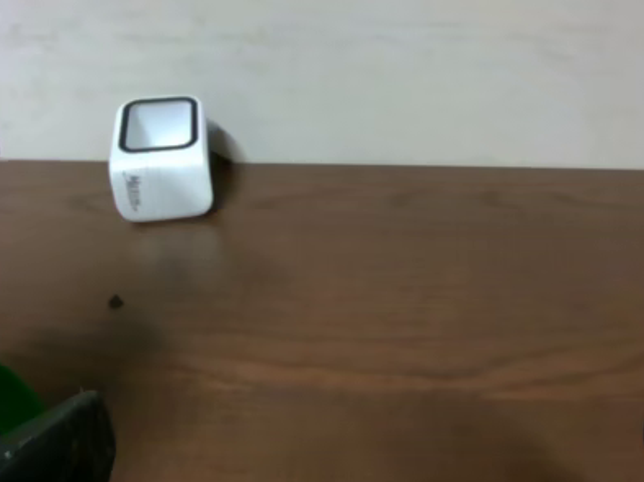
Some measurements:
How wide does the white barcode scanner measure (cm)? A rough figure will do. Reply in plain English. Probably around 8 cm.
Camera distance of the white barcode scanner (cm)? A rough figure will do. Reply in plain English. The depth is 47 cm.
